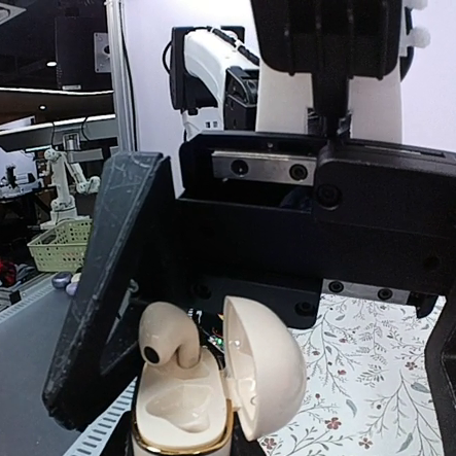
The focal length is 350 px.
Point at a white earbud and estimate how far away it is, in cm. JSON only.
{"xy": [168, 334], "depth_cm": 8.9}
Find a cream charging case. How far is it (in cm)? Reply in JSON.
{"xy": [183, 409], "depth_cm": 7.5}
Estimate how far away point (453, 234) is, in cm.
8.0
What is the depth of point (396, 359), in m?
0.408
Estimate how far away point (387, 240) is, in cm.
9.8
